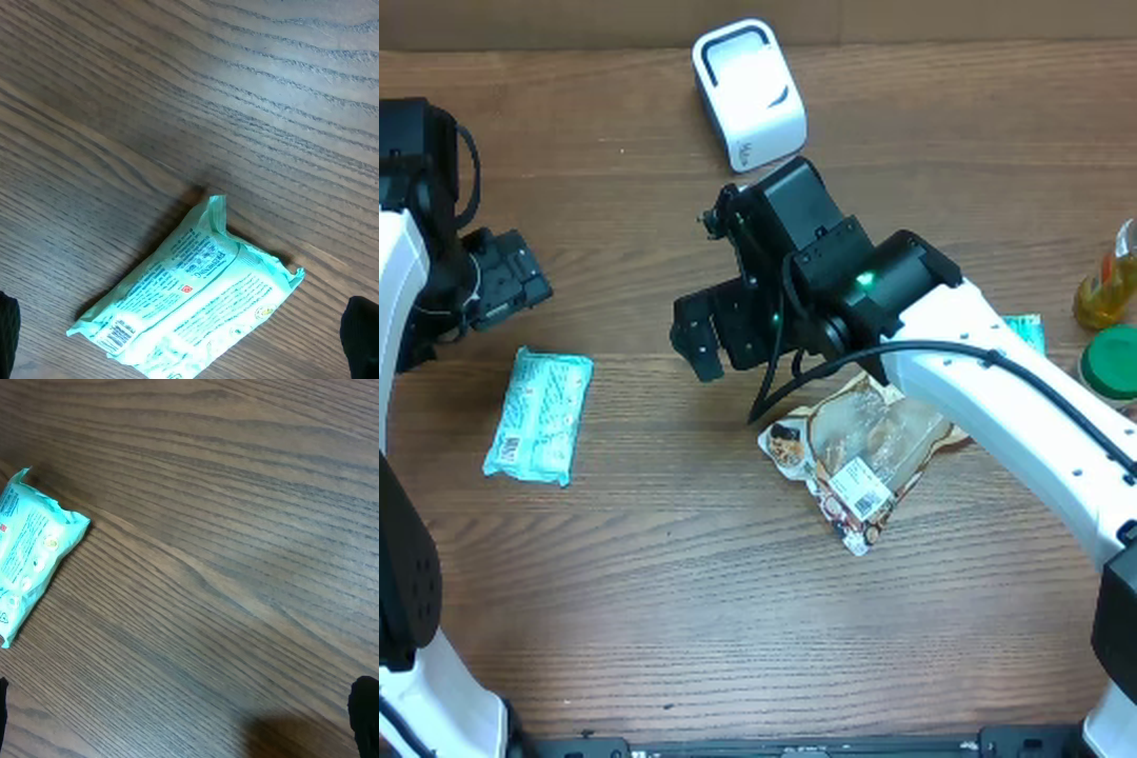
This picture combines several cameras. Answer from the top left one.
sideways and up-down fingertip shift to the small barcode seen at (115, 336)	Left: 35 mm, down: 92 mm
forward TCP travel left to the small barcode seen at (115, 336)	70 mm
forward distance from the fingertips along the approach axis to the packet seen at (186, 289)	69 mm
